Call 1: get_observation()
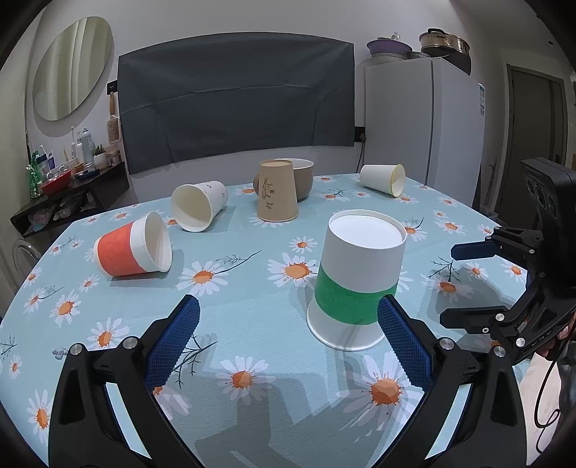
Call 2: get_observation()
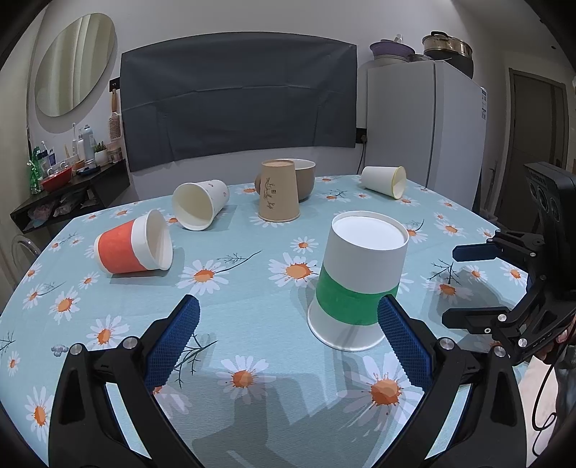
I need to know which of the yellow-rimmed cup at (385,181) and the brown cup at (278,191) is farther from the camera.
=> yellow-rimmed cup
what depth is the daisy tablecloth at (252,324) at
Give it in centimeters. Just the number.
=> 17.7
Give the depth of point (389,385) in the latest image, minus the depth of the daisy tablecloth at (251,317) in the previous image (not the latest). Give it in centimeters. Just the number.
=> -6.4
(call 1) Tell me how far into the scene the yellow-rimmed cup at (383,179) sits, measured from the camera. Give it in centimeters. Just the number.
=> 43.2
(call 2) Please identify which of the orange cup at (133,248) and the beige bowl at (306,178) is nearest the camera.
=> orange cup
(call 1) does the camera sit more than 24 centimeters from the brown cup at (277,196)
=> Yes.
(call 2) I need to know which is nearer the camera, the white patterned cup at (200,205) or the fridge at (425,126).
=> white patterned cup
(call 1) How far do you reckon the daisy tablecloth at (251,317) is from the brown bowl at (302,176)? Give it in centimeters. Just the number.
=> 26.7
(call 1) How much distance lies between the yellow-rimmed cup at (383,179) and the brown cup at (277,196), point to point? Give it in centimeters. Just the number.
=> 25.0
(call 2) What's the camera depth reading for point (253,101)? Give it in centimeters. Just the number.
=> 85.2
